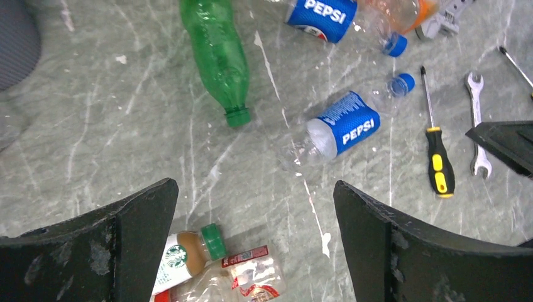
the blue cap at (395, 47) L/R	Right.
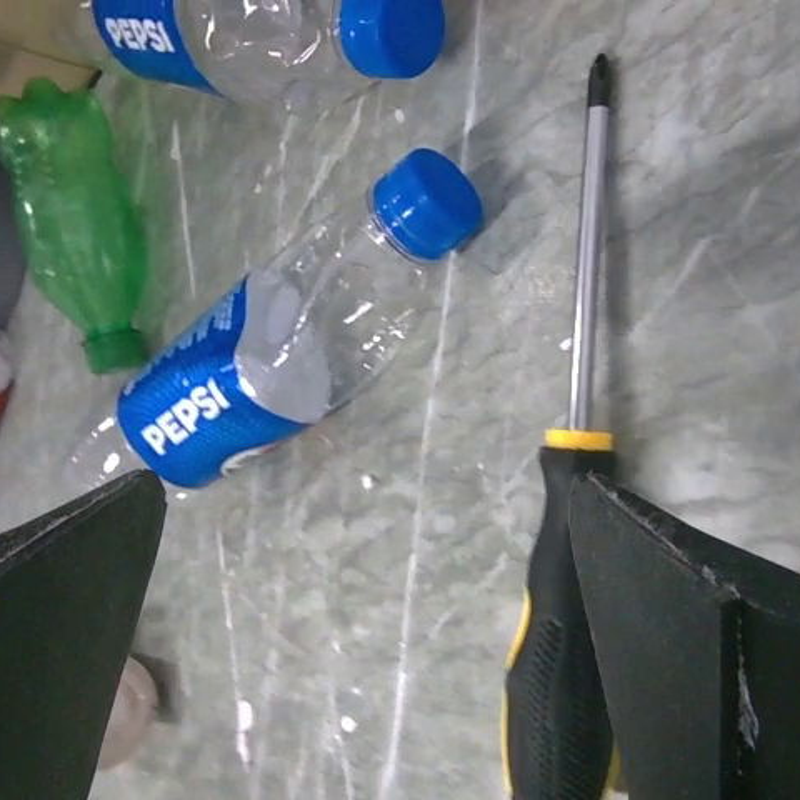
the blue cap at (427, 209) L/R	Right.
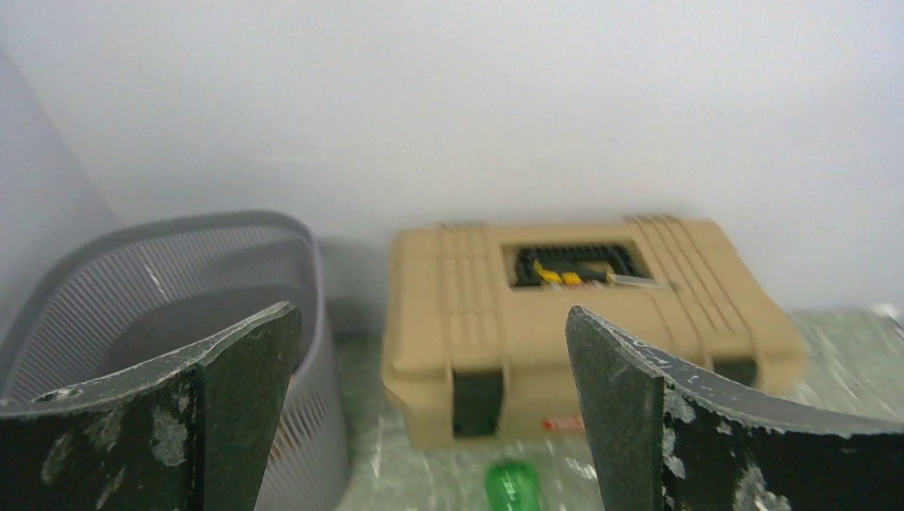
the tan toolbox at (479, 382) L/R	Right.
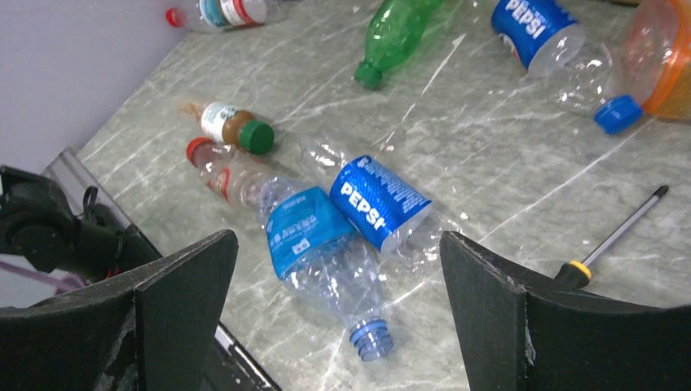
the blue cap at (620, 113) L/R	Right.
